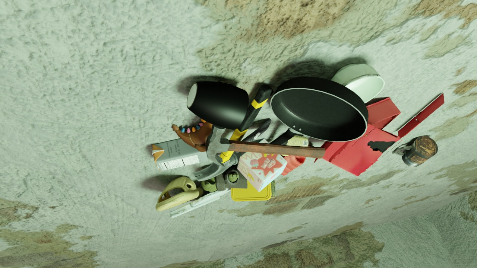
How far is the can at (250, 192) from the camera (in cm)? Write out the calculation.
Edges: (230, 192), (275, 190)
Physical size ≈ 14.7 cm
Size in the image = √((275 - 230)² + (192 - 190)²) = 45 px
Focal length ≈ 340 px
Depth = focal length · physical size / size in the image = 340 · 14.7 / 45 = 111.1 cm
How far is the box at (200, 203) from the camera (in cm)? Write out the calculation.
Edges: (169, 214), (229, 189)
Physical size ≈ 21.7 cm
Size in the image = √((229 - 169)² + (214 - 189)²) = 65 px
Depth = focal length · physical size / size in the image = 340 · 21.7 / 65 = 113.5 cm
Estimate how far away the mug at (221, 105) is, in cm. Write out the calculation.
Edges: (188, 92), (246, 113)
Physical size ≈ 12.0 cm
Size in the image = √((246 - 188)² + (113 - 92)²) = 62 px
Depth = focal length · physical size / size in the image = 340 · 12.0 / 62 = 65.8 cm
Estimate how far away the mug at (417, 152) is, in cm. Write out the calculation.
Edges: (402, 159), (434, 141)
Physical size ≈ 13.6 cm
Size in the image = √((434 - 402)² + (159 - 141)²) = 37 px
Depth = focal length · physical size / size in the image = 340 · 13.6 / 37 = 125.0 cm
